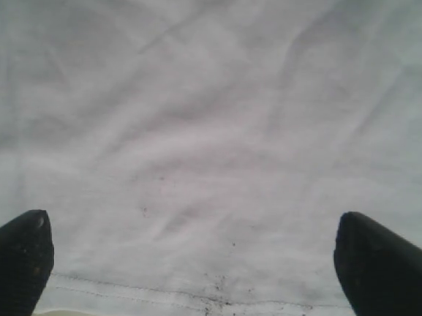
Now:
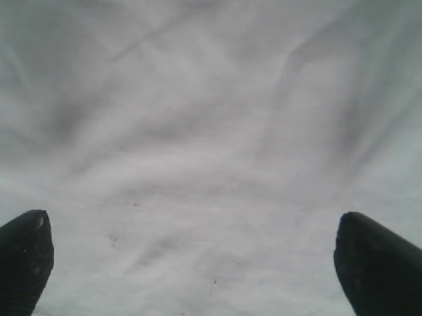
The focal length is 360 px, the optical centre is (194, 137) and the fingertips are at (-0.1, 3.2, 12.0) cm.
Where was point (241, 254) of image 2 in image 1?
[255, 219]
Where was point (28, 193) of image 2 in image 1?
[69, 172]
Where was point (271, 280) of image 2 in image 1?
[282, 241]
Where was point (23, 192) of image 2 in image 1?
[64, 171]
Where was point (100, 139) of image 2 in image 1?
[129, 122]
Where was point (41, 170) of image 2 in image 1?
[79, 151]
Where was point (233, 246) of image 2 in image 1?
[248, 211]
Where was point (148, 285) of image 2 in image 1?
[175, 250]
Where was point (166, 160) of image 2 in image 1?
[187, 138]
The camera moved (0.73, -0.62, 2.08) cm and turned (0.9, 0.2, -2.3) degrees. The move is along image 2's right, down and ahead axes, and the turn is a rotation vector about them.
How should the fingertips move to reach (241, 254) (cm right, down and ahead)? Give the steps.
Same point in image 1: (255, 219)
Lens distortion: small
Corrected for the turn = (255, 219) rotated by (-0.9, -0.2, 2.3) degrees = (250, 227)
Parallax in y = 227 - 254 = -27 px
Pixels from centre = 227 - 137 = 90 px
Depth = (focal length * move down - pixels from centre * move ahead) / parallax = (360 * (-0.62) - 90 * 2.08) / (-27) = (-223.2 - 187.2) / (-27) = -410.4 / (-27) = 15.2 cm
Right of the camera = (x - centre x) * depth / focal length = (241 - 194) * 15.2 / 360 = 2.0 cm
Down from the camera = (y - centre y) * depth / focal length = (254 - 137) * 15.2 / 360 = 4.9 cm
From the fingertips = (right, down, depth) - fingertips = (2.0, 4.9, 15.2) - (-0.1, 3.2, 12.0) = (2.1, 1.7, 3.2) cm
If I closed now, would that point be between the fingertips? no
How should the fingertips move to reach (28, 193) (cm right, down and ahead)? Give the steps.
Same point in image 1: (69, 172)
Lens distortion: small
Corrected for the turn = (69, 172) rotated by (-0.9, -0.2, 2.3) degrees = (66, 173)
Parallax in x = 66 - 28 = 38 px
Pixels from centre = 66 - 194 = -128 px
Depth = (focal length * move right - pixels from centre * move ahead) / parallax = (360 * 0.73 - (-128) * 2.08) / 38 = (262.8 - (-266.24)) / 38 = 529.04 / 38 = 13.9 cm
Right of the camera = (x - centre x) * depth / focal length = (28 - 194) * 13.9 / 360 = -6.4 cm
Down from the camera = (y - centre y) * depth / focal length = (193 - 137) * 13.9 / 360 = 2.2 cm
From the fingertips = (right, down, depth) - fingertips = (-6.4, 2.2, 13.9) - (-0.1, 3.2, 12.0) = (-6.3, -1.0, 1.9) cm
If I closed now, would that point be between the fingertips? no
